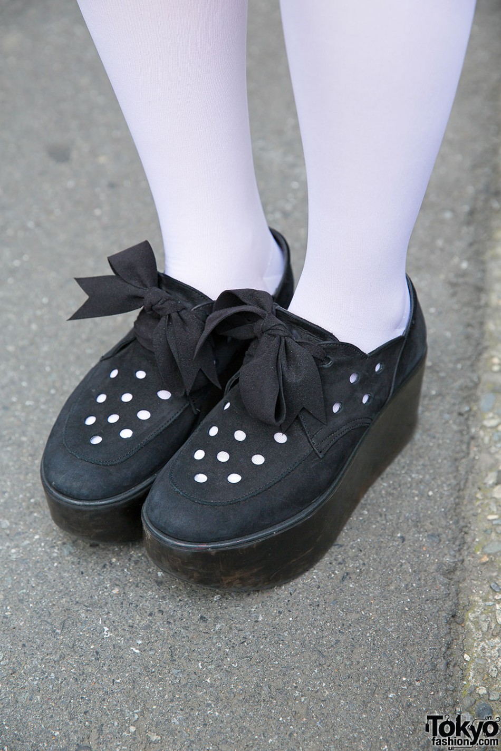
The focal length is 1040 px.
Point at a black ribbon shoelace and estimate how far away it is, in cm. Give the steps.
Position in the image: (156, 307)
Edge pixels: (108, 257), (216, 385)
Apparent size = sqrt((216 - 108)**2 + (385 - 257)**2) = 167 px
Physical size ~ 10.1 cm
Distance from the camera = focal length * physical size / apparent size = 1040 * 10.1 / 167 = 62.9 cm
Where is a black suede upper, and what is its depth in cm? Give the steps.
Position in the image: (273, 456)
Edge pixels: (163, 533), (424, 328)
Apparent size = sqrt((424 - 163)**2 + (533 - 328)**2) = 332 px
Physical size ~ 19.1 cm
Distance from the camera = focal length * physical size / apparent size = 1040 * 19.1 / 332 = 59.8 cm
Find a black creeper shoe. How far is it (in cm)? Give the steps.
Position in the image: (137, 397)
Edge pixels: (76, 535), (272, 231)
Apparent size = sqrt((272 - 76)**2 + (535 - 231)**2) = 362 px
Physical size ~ 21.8 cm
Distance from the camera = focal length * physical size / apparent size = 1040 * 21.8 / 362 = 62.6 cm
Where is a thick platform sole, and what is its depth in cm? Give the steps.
Position in the image: (300, 528)
Edge pixels: (192, 583), (415, 422)
Apparent size = sqrt((415 - 192)**2 + (583 - 422)**2) = 275 px
Physical size ~ 16.0 cm
Distance from the camera = focal length * physical size / apparent size = 1040 * 16.0 / 275 = 60.5 cm
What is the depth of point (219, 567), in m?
0.59
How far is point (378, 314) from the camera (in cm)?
61.3
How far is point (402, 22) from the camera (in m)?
0.51
